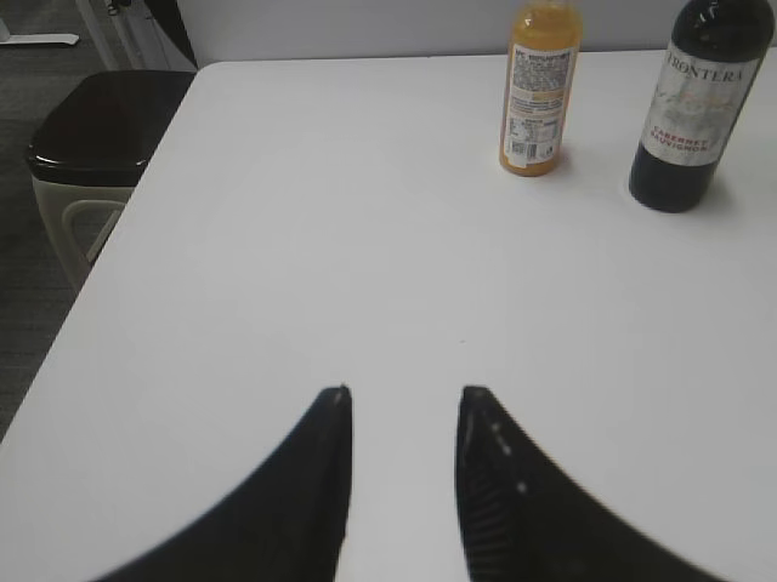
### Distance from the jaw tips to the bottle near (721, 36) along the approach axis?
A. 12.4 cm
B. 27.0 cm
B. 27.0 cm

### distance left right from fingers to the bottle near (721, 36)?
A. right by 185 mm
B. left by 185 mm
A. right by 185 mm

